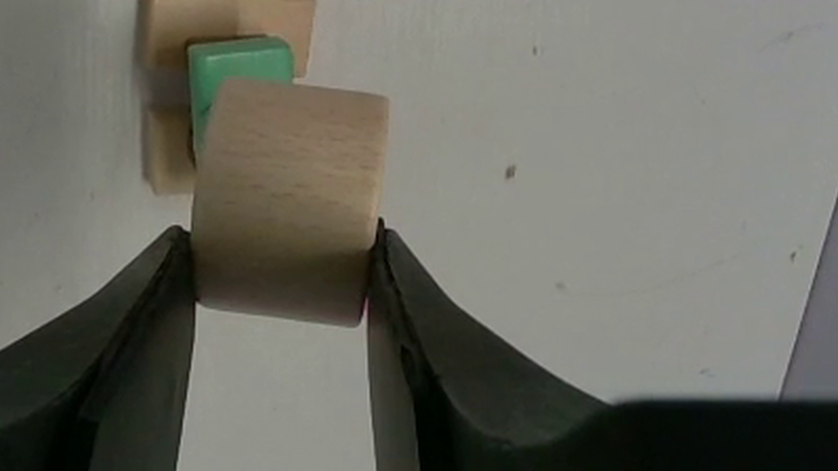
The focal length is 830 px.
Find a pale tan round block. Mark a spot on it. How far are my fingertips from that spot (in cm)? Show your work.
Where the fingertips would meet: pixel (282, 243), depth ~ 14.9 cm
Pale tan round block: pixel (290, 160), depth ~ 14.5 cm
Ahead = object depth - fingertip depth = 14.5 - 14.9 = -0.4 cm
Right of the fingertips ~ 0.2 cm
Down from the fingertips ~ -1.5 cm
Distance = sqrt(ahead**2 + right**2 + down**2) = sqrt((-0.4)**2 + 0.2**2 + (-1.5)**2) = 1.6 cm
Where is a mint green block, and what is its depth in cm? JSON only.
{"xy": [255, 55], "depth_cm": 24.8}
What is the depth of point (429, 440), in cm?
6.9
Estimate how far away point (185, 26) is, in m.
0.28
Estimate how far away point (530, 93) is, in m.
0.36
